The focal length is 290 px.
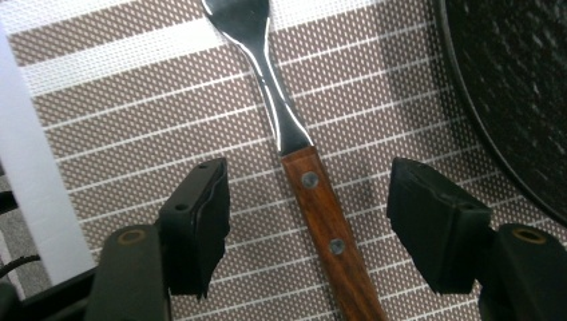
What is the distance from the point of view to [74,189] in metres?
0.11

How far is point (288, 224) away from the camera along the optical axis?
0.383 feet

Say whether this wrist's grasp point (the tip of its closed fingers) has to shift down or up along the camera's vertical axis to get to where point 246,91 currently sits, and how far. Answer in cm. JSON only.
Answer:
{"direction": "up", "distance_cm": 3.3}

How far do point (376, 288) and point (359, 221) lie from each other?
30mm

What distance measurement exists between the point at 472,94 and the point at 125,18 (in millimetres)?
123

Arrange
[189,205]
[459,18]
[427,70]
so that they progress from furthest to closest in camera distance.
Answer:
[427,70]
[459,18]
[189,205]

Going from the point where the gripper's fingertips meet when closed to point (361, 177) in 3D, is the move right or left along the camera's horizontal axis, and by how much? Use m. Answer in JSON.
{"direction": "right", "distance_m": 0.022}

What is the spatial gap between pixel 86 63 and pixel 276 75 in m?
0.07

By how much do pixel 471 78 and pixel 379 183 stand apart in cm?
4.8

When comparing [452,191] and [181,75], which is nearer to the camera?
[452,191]

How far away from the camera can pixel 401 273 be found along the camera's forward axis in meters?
0.12

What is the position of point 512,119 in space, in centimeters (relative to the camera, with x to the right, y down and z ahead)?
(7.7, -1.4, 9.6)

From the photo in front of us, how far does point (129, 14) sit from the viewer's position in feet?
0.35

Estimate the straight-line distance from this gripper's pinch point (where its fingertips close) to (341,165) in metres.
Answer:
0.01

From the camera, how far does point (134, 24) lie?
4.18 inches

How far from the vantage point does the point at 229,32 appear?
0.347ft

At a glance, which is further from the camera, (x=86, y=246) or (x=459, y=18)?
(x=86, y=246)

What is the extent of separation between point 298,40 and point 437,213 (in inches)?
3.00

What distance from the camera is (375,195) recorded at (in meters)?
0.12

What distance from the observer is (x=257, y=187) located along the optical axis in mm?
115

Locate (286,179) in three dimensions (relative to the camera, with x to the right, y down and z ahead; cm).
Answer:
(0.1, 0.8, 11.4)

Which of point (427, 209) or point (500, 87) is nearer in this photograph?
point (427, 209)

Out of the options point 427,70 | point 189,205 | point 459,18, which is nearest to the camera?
point 189,205

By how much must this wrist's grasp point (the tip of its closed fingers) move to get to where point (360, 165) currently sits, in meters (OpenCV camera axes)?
(0.022, -0.005, 0.003)

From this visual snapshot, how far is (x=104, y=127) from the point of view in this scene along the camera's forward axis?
0.11m

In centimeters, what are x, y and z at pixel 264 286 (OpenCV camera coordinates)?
(-0.8, 5.2, 12.0)
